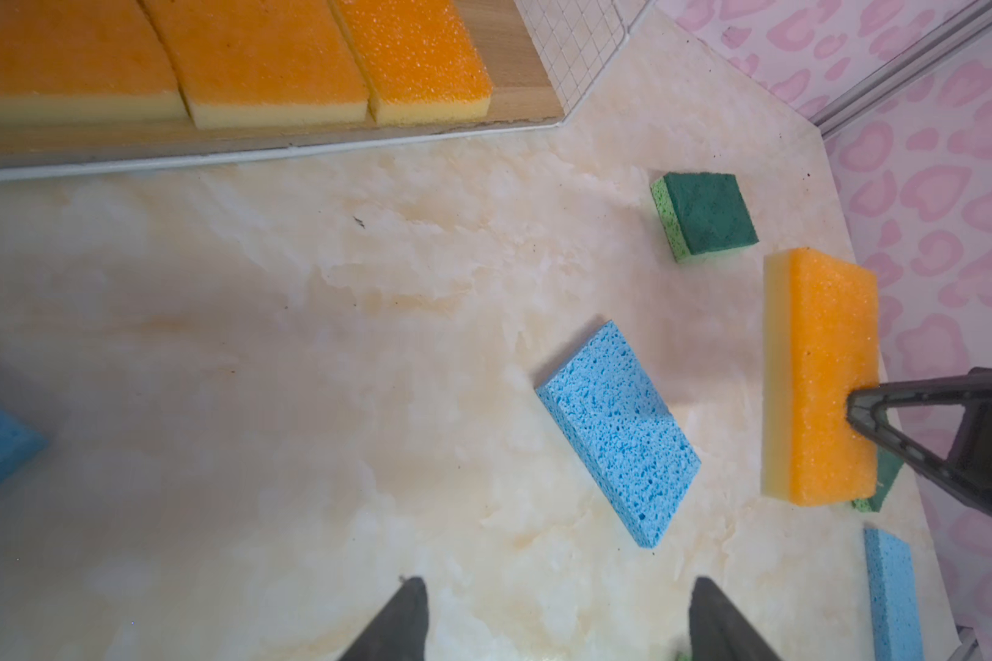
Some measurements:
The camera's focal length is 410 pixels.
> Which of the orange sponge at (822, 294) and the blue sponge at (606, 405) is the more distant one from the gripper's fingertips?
orange sponge
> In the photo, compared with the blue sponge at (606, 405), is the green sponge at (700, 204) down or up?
up
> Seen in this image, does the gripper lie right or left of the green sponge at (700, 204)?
left
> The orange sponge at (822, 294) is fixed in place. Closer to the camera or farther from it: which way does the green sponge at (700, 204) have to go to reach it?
closer
